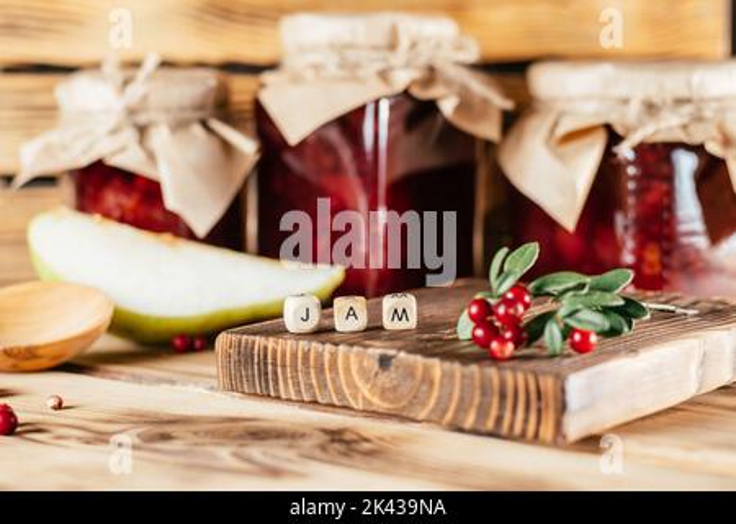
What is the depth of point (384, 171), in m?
0.789
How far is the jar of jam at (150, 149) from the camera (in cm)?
78.8
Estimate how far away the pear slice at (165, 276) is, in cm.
75.6
